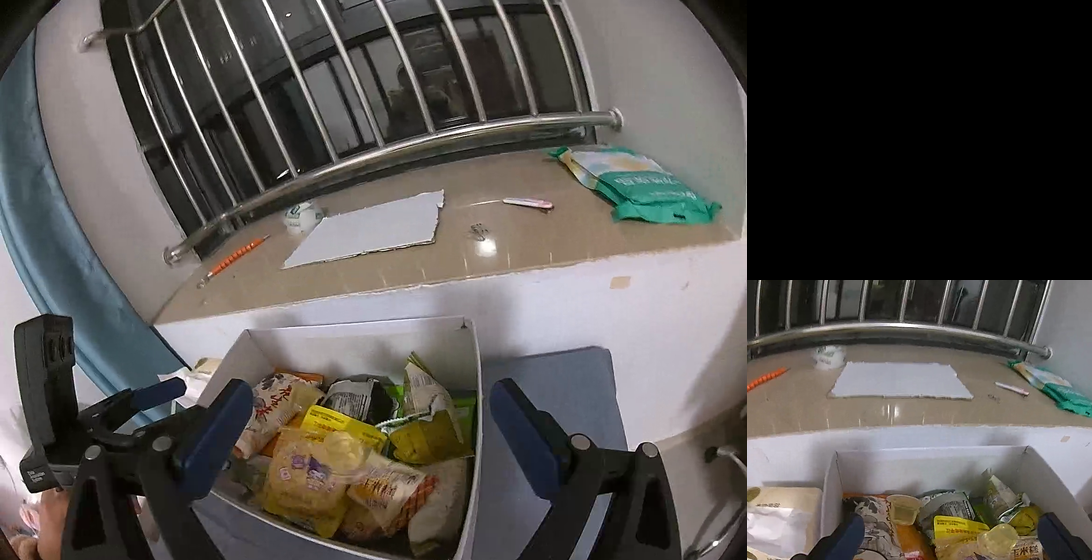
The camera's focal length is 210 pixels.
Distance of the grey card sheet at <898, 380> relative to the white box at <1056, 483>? 34.9cm
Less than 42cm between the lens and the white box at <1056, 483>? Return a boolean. true
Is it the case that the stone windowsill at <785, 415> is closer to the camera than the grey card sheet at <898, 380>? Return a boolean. true
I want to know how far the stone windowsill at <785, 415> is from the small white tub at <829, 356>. 21.9cm
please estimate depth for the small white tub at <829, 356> 47.1cm
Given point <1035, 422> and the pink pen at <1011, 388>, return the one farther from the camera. the pink pen at <1011, 388>
